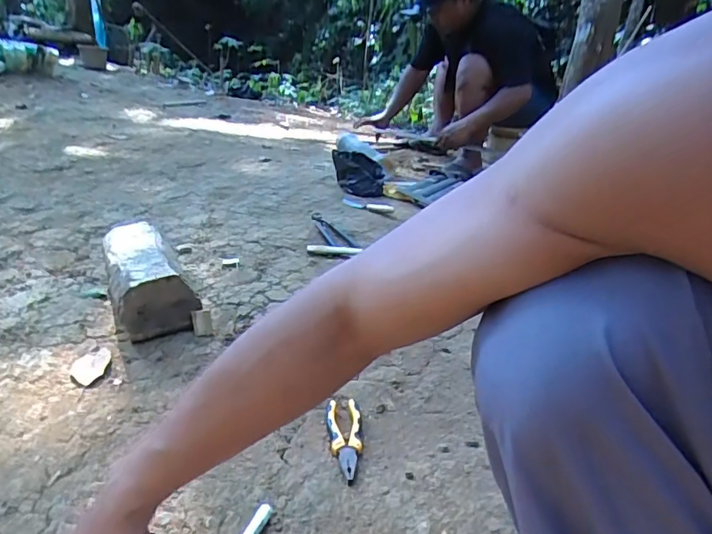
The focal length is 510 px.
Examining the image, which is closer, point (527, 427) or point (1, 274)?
point (527, 427)

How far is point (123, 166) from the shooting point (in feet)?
6.346

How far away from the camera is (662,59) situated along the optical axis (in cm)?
19.6

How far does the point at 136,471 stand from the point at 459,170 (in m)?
1.803

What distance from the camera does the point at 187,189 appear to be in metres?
1.744

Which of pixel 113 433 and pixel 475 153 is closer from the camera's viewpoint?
pixel 113 433

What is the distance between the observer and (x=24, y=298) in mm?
1042

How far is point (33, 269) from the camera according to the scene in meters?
1.152

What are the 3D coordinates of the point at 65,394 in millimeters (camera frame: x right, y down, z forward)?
(-451, 198, 791)

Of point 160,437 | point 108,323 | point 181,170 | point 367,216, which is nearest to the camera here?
point 160,437

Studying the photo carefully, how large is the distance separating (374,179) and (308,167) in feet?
1.479

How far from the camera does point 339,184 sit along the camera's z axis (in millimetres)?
1743

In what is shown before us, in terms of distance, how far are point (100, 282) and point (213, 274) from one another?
0.237 m

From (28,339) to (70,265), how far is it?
306mm

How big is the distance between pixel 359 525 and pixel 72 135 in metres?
2.420

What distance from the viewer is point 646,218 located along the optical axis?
19.9 cm

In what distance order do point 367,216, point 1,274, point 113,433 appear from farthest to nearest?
point 367,216
point 1,274
point 113,433

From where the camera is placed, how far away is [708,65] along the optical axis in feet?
0.603

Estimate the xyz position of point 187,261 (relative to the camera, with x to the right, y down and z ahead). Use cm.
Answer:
(-40.6, -1.4, 122.5)

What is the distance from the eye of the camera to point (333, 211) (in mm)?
1554

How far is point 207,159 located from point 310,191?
59.9cm

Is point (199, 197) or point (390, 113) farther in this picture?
point (390, 113)

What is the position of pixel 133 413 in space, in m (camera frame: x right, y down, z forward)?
(-0.328, 0.215, 0.751)
